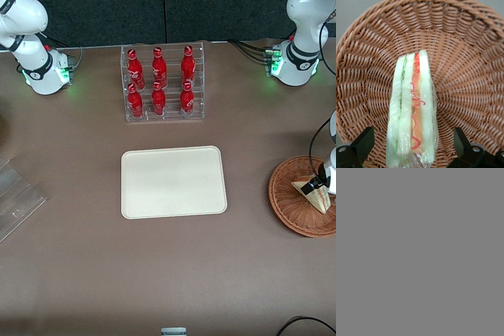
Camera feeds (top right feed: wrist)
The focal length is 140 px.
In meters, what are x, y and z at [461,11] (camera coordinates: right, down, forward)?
(0.053, -0.093, 0.173)

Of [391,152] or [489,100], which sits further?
[489,100]

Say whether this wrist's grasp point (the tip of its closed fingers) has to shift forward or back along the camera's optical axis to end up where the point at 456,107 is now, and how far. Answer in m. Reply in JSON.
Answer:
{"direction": "forward", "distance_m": 0.066}

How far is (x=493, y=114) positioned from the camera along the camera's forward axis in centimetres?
21.8

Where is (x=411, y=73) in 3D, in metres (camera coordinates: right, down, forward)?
(-0.011, -0.013, 0.172)

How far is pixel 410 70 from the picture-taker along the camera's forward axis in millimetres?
175

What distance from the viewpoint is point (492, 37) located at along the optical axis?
0.18 m

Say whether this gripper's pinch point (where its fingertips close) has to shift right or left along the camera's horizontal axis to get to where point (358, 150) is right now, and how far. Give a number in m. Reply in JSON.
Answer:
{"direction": "left", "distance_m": 0.046}

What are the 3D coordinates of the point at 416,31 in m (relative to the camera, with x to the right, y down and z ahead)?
(-0.006, -0.084, 0.217)

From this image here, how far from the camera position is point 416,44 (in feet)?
0.72

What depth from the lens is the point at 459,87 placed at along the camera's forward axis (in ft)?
0.73

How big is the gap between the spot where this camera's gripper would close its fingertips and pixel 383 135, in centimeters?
11.4

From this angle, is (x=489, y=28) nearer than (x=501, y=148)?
Yes

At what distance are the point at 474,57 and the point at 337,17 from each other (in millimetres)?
241

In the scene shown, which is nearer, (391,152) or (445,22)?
(391,152)

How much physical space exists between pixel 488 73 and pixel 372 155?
23.7 centimetres

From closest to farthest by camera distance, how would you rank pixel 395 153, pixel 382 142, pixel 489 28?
pixel 395 153 < pixel 489 28 < pixel 382 142

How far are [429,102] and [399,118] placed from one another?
0.04 metres

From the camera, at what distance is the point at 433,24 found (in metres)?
0.21

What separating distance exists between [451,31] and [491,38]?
0.194ft

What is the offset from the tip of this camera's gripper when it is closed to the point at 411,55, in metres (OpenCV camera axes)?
(-0.007, -0.095, 0.029)

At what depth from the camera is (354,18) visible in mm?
237

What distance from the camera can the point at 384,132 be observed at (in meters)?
0.25

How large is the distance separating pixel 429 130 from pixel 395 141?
3.5 cm

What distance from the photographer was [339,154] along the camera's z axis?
10.0 centimetres

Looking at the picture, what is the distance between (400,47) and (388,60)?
0.03 m

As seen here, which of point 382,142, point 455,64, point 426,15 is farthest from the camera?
point 382,142
